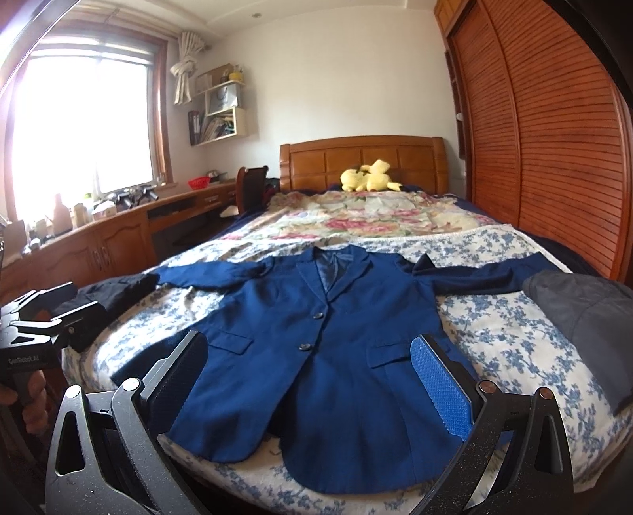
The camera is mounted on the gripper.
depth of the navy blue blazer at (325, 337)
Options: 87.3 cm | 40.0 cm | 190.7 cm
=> 40.0 cm
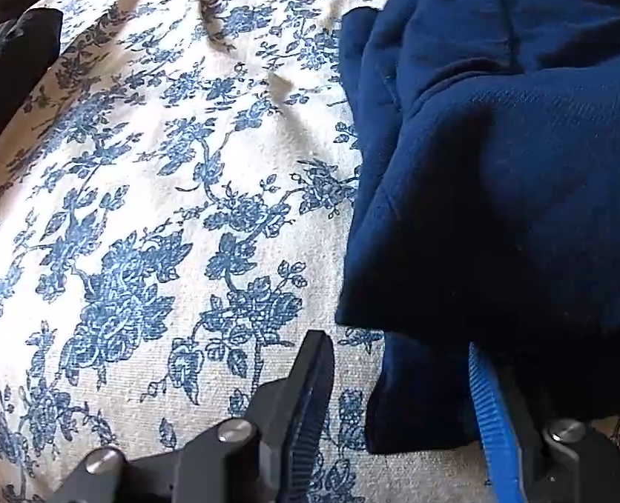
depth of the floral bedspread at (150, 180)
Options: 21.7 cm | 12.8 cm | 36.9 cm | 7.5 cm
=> 21.7 cm
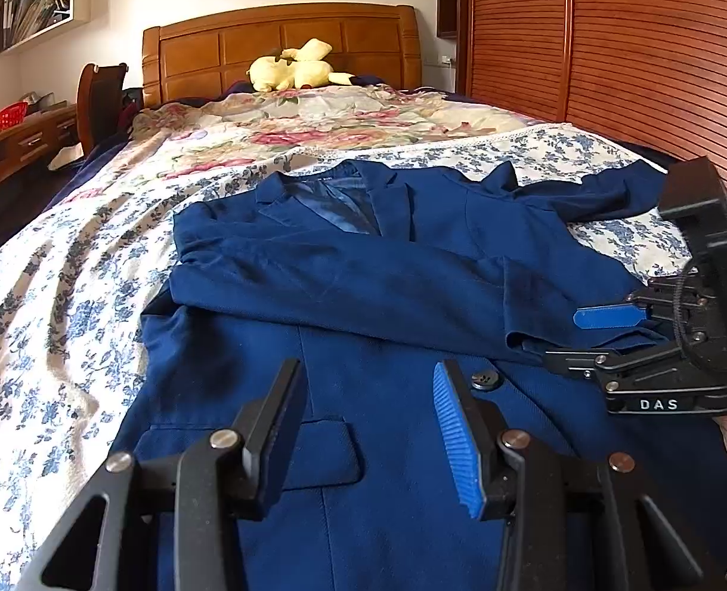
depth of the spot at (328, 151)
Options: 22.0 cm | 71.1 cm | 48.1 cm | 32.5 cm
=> 71.1 cm
